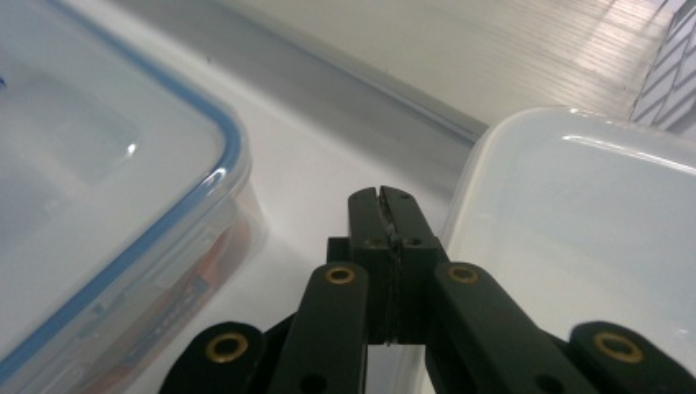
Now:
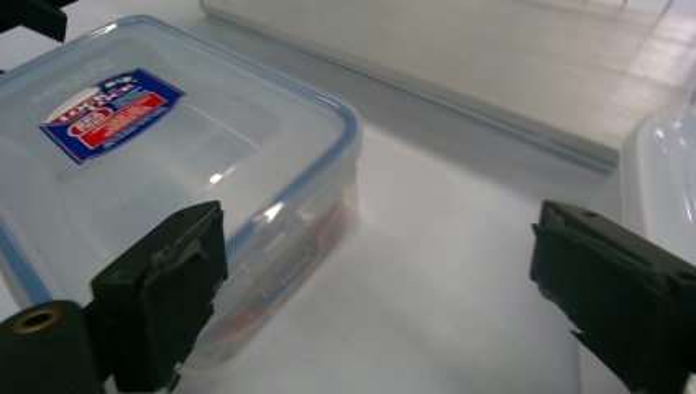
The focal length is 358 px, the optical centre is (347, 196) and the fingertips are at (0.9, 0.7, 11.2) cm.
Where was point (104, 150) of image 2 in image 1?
out of view
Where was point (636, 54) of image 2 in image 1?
[586, 41]
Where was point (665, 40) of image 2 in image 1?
[618, 25]
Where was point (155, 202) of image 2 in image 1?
out of view
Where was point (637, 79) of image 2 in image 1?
[584, 72]
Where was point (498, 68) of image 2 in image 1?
[439, 47]
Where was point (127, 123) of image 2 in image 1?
out of view
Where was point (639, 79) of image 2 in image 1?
[586, 72]
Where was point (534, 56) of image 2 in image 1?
[481, 36]
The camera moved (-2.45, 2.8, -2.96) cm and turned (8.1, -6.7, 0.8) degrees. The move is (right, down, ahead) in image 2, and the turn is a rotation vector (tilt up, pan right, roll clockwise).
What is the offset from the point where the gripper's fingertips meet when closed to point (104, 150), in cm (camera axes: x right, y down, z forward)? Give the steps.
In image 1: out of view, so can't triangulate
Depth ≈ 15.4 cm
Right of the camera = (x − centre x) × depth ÷ focal length = (104 − 347) × 15.4 ÷ 358 = -10.5 cm
Down from the camera = (y − centre y) × depth ÷ focal length = (150 − 196) × 15.4 ÷ 358 = -2.0 cm
Offset = (right, down, depth) − fingertips = (-10.5, -2.0, 15.4) − (0.9, 0.7, 11.2) = (-11.4, -2.7, 4.2) cm
Between the fingers? no
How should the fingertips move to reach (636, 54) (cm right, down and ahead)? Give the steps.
In image 1: (586, 41)
Lens distortion: small
Without the rotation = (586, 41) rotated by (-8.1, 6.7, -0.8) degrees = (635, 84)
Parallax in y = 84 − 54 = 30 px
Pixels from centre = 84 − 196 = -112 px
Depth = (focal length × move down − pixels from centre × move ahead) ÷ parallax = (358 × 2.8 − (-112) × (-2.96)) ÷ 30 = (1002.4 − 331.52) ÷ 30 = 670.88 ÷ 30 = 22.4 cm
Right of the camera ≈ 18.3 cm
Down from the camera ≈ -8.9 cm
Offset = (right, down, depth) − fingertips = (18.3, -8.9, 22.4) − (0.9, 0.7, 11.2) = (17.4, -9.6, 11.2) cm
Between the fingers? no
